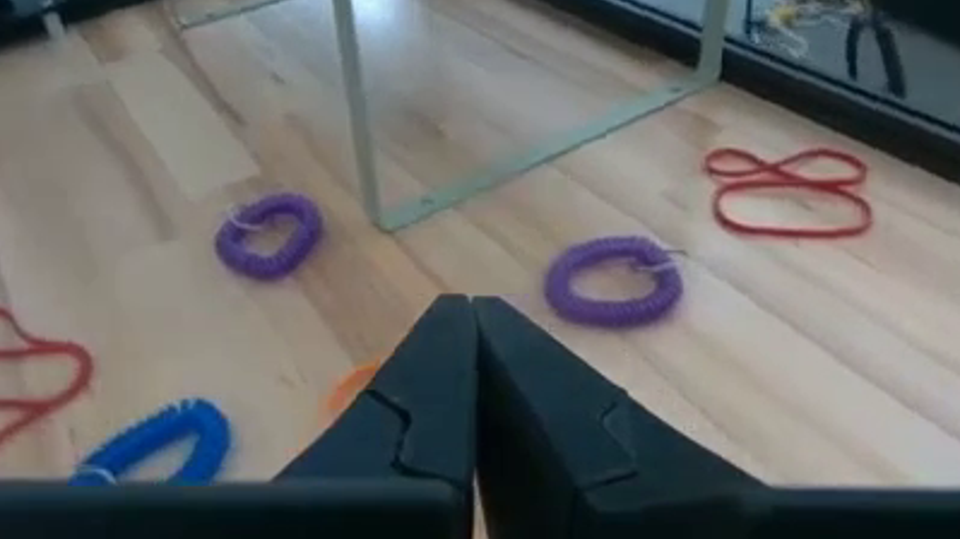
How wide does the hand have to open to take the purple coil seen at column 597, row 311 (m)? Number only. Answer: 0.053
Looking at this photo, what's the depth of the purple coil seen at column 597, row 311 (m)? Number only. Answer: 0.300
